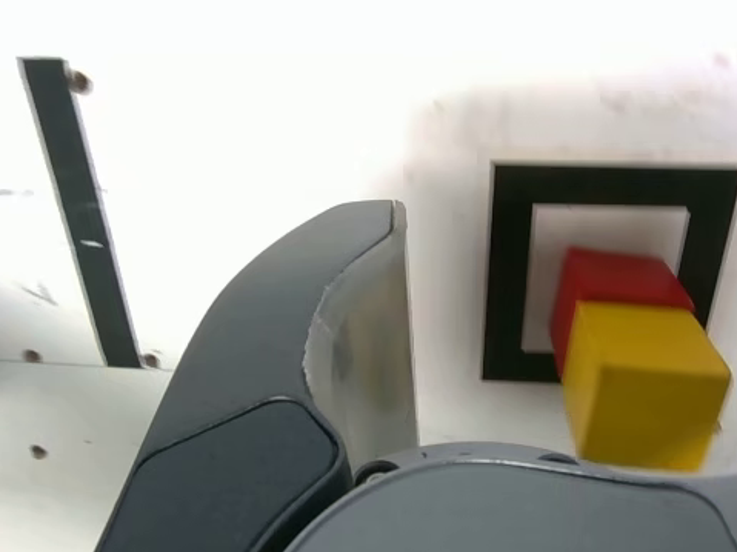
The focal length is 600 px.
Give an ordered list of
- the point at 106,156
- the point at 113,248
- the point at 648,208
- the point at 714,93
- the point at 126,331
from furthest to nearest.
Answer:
the point at 126,331 > the point at 113,248 > the point at 106,156 > the point at 648,208 > the point at 714,93

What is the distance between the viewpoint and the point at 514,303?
10.37 inches

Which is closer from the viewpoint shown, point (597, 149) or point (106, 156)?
point (597, 149)

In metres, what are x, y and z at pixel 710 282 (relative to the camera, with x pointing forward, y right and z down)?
(0.245, 0.144, 0.003)

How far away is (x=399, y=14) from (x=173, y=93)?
3.78 inches

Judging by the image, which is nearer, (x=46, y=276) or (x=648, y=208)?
(x=648, y=208)

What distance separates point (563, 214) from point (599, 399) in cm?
8.4

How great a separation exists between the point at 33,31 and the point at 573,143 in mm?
217

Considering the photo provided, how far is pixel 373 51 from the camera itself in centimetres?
22.5

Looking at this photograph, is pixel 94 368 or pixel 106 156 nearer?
pixel 106 156

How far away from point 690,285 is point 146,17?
0.245 m

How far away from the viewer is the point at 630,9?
20.5cm

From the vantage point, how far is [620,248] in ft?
0.803

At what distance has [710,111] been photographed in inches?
8.49

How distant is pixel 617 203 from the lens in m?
0.236

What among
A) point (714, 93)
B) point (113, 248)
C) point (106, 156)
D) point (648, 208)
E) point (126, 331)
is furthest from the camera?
point (126, 331)

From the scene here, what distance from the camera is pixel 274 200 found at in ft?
0.845

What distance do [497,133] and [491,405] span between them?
0.434 feet

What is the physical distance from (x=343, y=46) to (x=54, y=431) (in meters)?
0.263

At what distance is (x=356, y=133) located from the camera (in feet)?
0.785

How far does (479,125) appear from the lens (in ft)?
0.757

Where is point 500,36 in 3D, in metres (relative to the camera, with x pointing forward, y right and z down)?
(0.215, 0.049, -0.088)

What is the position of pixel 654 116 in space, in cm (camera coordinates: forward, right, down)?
(21.9, 10.8, -6.0)
